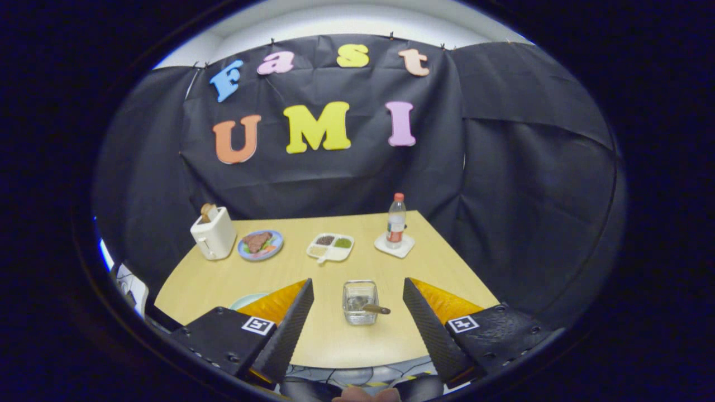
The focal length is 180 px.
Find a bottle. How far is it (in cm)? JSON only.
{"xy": [398, 210], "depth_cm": 57.5}
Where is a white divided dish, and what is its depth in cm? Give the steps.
Location: (321, 252)
Edge pixels: (307, 248), (352, 248)
Apparent size = 352 - 307 = 45 px
Actual size ≈ 16.3 cm
Distance = focal length × actual size / apparent size = 180 × 16.3 / 45 = 65.2 cm
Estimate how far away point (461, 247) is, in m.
1.041
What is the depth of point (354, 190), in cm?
100.8
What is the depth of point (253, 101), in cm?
68.6
